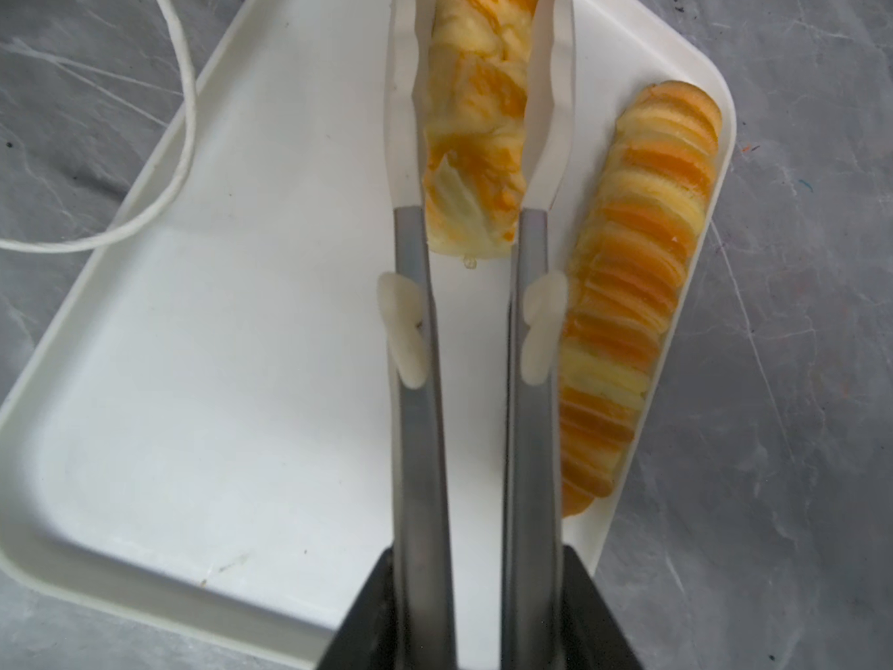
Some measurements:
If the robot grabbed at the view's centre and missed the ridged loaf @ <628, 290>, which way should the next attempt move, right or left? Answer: Right
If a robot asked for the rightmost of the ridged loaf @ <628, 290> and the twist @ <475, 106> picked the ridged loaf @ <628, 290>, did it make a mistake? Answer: No
